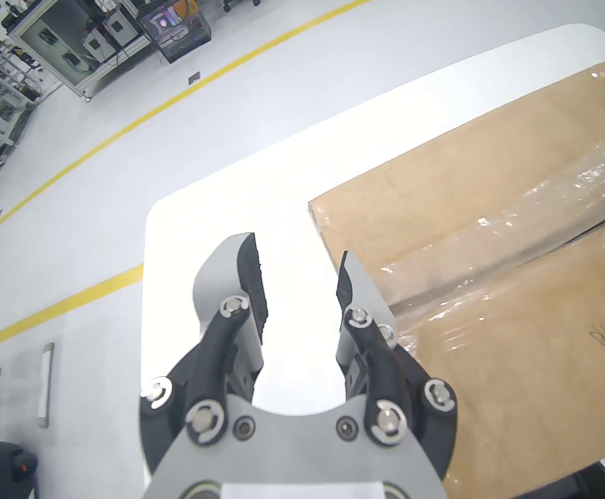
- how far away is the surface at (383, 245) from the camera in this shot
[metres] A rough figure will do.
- 0.19 metres
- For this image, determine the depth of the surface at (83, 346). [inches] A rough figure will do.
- 50 inches
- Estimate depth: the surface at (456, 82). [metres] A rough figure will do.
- 0.42 metres
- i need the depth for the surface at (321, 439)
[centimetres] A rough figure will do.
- 6 centimetres
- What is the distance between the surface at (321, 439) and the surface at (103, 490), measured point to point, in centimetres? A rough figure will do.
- 167 centimetres
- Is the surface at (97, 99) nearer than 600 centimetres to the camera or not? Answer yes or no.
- yes
